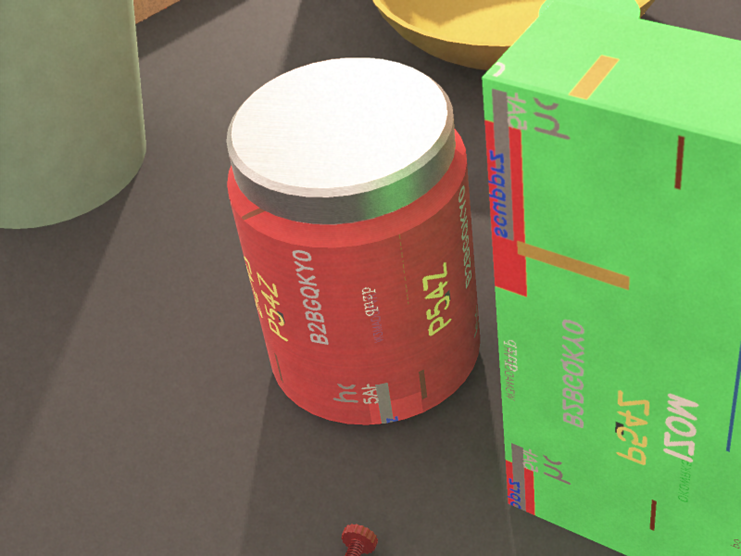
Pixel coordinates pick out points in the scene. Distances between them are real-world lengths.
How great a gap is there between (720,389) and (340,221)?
127 millimetres

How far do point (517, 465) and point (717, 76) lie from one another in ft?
0.526

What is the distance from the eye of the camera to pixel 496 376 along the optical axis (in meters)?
0.461

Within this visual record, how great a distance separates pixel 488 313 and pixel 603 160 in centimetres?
19.7

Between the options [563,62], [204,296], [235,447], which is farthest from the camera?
[204,296]

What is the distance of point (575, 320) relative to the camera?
33.7 centimetres

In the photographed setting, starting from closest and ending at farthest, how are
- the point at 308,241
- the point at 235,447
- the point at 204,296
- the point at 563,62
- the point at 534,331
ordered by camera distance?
the point at 563,62
the point at 534,331
the point at 308,241
the point at 235,447
the point at 204,296

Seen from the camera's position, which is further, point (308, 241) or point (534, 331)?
point (308, 241)

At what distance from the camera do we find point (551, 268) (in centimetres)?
32.9

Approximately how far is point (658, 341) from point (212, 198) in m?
0.284

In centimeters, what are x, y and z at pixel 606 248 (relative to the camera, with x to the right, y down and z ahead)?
(6.0, -0.7, 31.3)

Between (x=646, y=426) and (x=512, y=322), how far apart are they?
0.049m

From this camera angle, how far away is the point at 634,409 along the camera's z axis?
347mm

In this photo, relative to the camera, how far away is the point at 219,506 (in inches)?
16.99

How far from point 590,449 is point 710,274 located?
0.092 m

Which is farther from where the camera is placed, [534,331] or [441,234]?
[441,234]

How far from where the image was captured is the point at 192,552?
419mm

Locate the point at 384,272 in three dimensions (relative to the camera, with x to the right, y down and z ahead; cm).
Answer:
(0.5, -0.2, 39.4)

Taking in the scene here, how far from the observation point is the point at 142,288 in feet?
1.707

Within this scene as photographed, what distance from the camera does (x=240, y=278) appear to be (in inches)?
20.38

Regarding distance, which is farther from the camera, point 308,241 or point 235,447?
point 235,447

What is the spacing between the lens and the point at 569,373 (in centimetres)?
35.4

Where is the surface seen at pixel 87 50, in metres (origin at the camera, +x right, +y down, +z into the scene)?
(-0.118, -0.094, 0.506)
